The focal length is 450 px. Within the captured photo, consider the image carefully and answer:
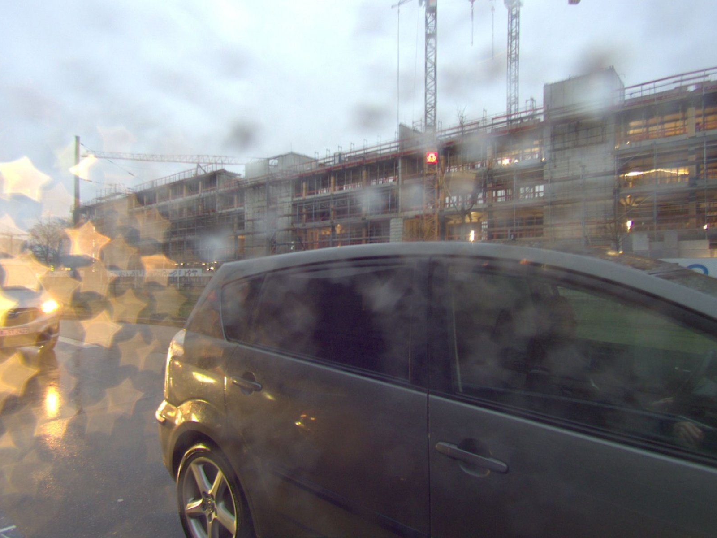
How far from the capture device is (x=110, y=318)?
1298 cm

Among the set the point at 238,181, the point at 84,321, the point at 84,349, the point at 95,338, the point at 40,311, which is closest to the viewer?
the point at 40,311

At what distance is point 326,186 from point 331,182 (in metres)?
8.82

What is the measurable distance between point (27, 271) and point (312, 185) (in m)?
62.3

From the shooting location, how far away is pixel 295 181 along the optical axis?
213 ft

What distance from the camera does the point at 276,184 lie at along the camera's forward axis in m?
66.2

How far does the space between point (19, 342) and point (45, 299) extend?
2.63 ft

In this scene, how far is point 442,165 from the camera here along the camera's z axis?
10.9m

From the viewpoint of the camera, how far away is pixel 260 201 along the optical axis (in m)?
69.7

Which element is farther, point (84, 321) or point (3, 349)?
point (84, 321)

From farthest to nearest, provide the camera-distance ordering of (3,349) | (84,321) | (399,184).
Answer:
(399,184), (84,321), (3,349)

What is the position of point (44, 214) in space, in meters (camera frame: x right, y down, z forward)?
(-21.10, -3.55, 28.55)

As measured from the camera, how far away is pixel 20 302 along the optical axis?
24.0ft

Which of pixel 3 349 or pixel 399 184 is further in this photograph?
pixel 399 184

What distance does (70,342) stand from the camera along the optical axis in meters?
9.19

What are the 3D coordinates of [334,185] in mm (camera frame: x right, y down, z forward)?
(-3385, -11047, 60430)

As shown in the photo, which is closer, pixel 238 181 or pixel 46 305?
pixel 46 305

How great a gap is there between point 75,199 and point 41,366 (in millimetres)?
22740

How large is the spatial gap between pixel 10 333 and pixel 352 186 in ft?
173

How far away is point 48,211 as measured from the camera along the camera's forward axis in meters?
28.8

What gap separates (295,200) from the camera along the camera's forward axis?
2547 inches

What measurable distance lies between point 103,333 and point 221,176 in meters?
71.3

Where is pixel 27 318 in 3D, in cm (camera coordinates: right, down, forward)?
(-574, 82, 733)
